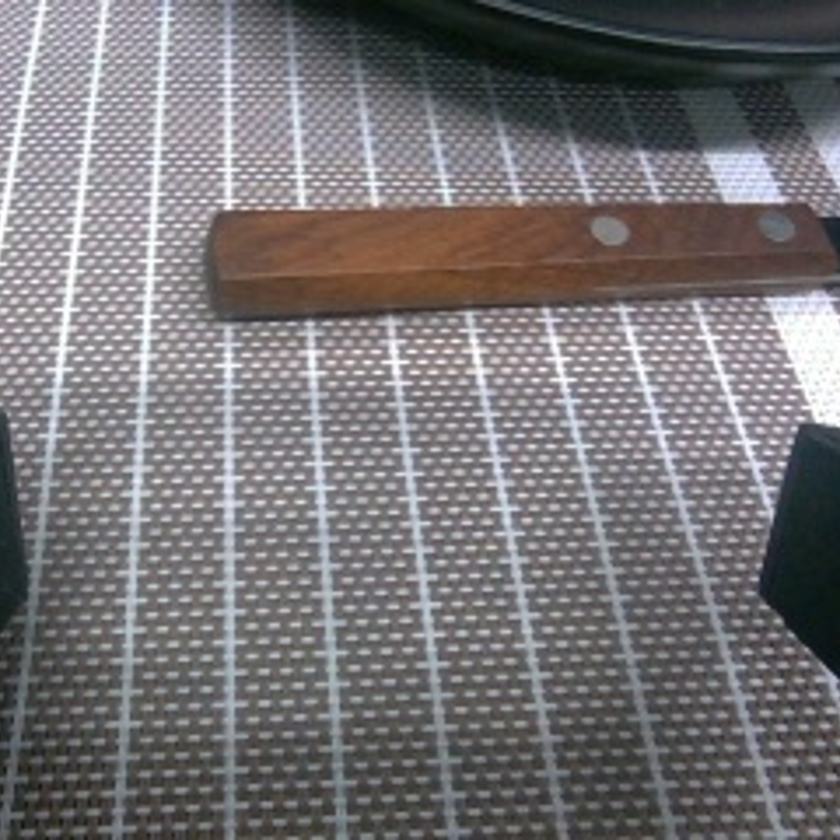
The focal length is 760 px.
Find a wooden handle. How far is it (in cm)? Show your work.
Position in the image: (432, 257)
Opposite edges: (208, 265), (834, 254)
Apparent size = sqrt((834 - 208)^2 + (265 - 254)^2) = 626 px
Actual size ≈ 10.0 cm
Depth = focal length * actual size / apparent size = 760 * 10.0 / 626 = 12.1 cm
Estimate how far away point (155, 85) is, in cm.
14.8
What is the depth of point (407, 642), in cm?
9.9
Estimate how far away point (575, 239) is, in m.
0.116
